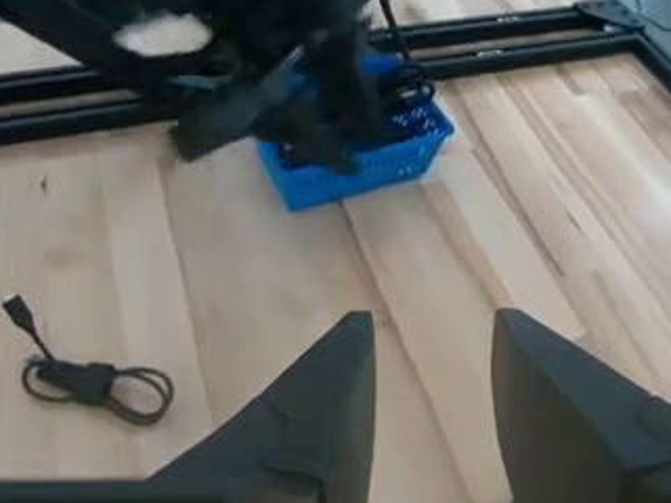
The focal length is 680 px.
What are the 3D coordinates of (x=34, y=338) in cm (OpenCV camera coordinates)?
(-19.7, 5.7, 46.2)

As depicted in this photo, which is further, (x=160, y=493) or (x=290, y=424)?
(x=290, y=424)

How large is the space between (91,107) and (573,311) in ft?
1.432

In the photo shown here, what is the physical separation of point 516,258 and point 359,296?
0.437ft

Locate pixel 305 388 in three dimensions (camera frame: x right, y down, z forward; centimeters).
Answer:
(-0.3, 1.5, 7.6)

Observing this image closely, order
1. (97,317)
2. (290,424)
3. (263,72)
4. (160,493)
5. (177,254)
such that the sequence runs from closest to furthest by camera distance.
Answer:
(160,493) → (290,424) → (263,72) → (97,317) → (177,254)

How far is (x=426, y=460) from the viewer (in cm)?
43.0

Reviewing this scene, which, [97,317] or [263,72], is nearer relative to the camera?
[263,72]

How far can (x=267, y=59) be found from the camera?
373mm

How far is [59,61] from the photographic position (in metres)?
0.647

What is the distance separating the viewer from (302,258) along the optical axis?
1.723 feet

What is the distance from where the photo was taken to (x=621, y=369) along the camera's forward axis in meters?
0.477

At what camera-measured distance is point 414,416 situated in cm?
44.8

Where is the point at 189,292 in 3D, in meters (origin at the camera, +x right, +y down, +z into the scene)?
(-0.104, 0.029, 0.500)

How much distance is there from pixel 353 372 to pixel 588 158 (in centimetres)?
59.3

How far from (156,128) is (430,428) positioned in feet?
1.165

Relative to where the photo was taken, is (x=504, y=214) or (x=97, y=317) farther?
(x=504, y=214)

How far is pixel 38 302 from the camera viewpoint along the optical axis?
488 millimetres

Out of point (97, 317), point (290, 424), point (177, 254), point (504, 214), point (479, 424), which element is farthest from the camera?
point (504, 214)

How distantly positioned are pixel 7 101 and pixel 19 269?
183mm

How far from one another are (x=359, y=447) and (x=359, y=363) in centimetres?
1.2

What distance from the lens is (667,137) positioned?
64.3cm

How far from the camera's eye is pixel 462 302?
0.507 meters
